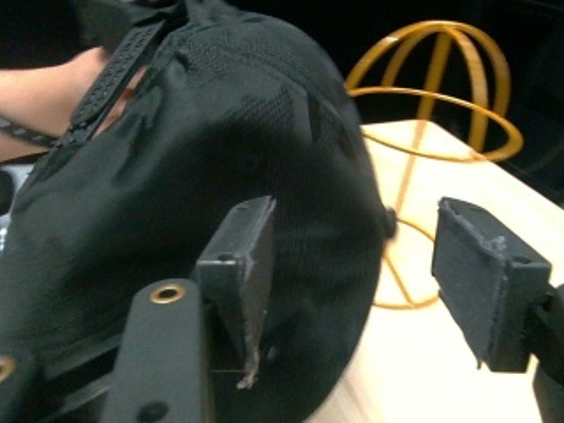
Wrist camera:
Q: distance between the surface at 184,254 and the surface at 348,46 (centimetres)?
They're about 127.9cm apart.
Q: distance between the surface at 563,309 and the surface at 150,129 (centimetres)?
They're about 12.6cm apart.
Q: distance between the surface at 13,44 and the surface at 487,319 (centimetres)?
They're about 104.2cm apart.
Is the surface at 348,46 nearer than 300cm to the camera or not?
yes
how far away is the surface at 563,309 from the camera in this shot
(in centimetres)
Roughly 5.9cm.
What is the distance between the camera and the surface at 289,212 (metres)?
0.148m.
